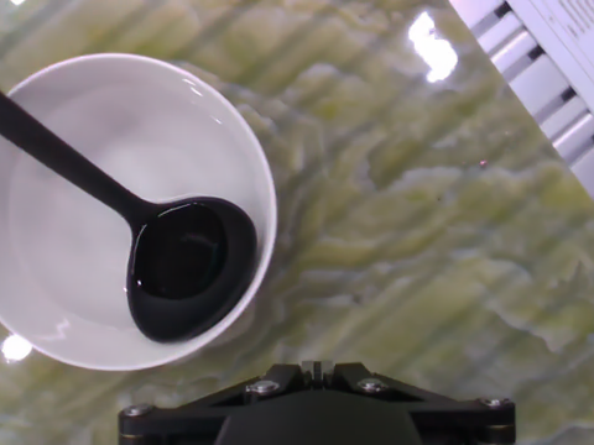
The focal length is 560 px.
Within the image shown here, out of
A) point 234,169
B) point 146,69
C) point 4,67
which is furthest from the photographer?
point 4,67

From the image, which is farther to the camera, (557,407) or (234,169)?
(557,407)

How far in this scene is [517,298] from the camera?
42.3 centimetres

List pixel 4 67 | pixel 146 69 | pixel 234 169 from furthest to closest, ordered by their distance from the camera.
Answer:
pixel 4 67, pixel 234 169, pixel 146 69

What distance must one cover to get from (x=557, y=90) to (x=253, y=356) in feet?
0.996

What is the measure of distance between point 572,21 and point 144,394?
1.383 feet

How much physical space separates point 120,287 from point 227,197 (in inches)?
3.74

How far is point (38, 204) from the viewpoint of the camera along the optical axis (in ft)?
1.243

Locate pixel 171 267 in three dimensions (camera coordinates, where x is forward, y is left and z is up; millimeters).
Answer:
(369, 81, -29)

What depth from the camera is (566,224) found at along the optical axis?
0.419m

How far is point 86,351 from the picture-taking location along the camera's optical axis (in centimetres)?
34.6

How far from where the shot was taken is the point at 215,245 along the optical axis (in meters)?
0.365

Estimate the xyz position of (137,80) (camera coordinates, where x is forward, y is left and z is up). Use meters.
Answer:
(0.348, 0.097, 0.087)

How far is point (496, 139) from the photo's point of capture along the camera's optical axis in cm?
41.2

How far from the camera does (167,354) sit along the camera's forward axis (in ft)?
1.122

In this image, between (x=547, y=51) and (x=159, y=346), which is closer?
(x=159, y=346)

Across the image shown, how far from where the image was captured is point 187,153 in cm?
38.8

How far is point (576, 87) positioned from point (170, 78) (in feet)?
0.967

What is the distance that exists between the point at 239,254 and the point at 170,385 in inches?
5.33

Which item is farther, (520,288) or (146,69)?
(520,288)

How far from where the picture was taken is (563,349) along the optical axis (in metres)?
0.427

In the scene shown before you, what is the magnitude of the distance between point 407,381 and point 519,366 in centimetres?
8.8

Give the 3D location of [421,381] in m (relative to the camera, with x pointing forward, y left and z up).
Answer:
(0.427, -0.096, -0.122)
